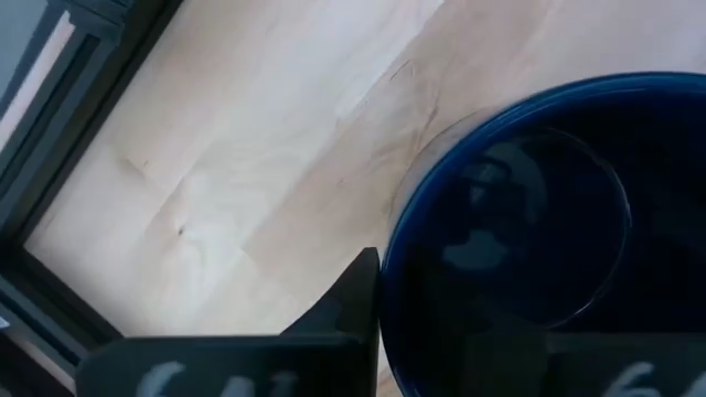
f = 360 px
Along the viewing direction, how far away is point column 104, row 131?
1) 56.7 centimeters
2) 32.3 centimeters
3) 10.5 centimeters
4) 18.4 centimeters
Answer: 4) 18.4 centimeters
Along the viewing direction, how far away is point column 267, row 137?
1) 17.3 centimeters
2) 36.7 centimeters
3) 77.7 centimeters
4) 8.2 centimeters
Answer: 1) 17.3 centimeters
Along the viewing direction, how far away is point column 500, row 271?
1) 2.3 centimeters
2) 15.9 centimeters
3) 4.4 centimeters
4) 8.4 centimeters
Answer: 2) 15.9 centimeters
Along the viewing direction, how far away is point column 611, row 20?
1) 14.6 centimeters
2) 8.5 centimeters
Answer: 1) 14.6 centimeters
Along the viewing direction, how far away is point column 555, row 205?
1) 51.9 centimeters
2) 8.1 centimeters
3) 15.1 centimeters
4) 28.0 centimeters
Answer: 3) 15.1 centimeters
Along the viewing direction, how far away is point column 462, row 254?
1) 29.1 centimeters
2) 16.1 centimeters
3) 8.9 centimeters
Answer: 2) 16.1 centimeters
